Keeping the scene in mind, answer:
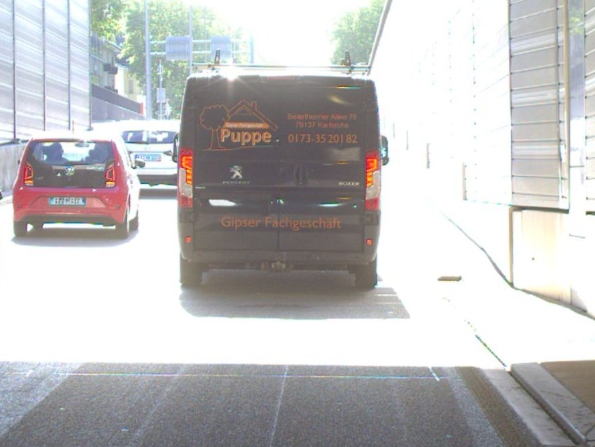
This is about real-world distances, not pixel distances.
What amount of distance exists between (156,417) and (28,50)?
114 ft

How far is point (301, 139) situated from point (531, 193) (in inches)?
97.2

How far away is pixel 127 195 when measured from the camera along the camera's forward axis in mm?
31824

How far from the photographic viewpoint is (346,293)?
76.1 ft

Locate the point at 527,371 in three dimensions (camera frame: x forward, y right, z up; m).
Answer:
(15.87, 1.55, -0.99)

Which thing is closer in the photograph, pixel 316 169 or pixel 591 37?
pixel 591 37

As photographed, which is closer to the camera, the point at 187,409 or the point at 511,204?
the point at 187,409

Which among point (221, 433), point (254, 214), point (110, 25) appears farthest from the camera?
point (110, 25)

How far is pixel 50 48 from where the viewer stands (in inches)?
1994

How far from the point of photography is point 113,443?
39.0 feet

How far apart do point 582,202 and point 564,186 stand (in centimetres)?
79

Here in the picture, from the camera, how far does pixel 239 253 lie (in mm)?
22545

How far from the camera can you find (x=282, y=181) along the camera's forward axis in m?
22.5

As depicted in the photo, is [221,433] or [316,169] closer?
[221,433]

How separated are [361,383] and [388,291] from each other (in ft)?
26.8

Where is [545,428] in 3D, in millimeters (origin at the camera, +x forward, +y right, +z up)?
(12838, 1356, -1111)

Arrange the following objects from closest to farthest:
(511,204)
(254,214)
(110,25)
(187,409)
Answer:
(187,409), (254,214), (511,204), (110,25)

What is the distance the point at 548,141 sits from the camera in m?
22.5

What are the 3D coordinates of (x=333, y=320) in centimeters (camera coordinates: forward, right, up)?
(1999, 30, -82)

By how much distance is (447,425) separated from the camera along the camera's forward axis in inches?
505

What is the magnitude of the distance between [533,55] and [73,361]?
28.0 ft

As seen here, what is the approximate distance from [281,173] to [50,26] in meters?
29.0

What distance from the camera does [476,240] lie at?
30.6 m
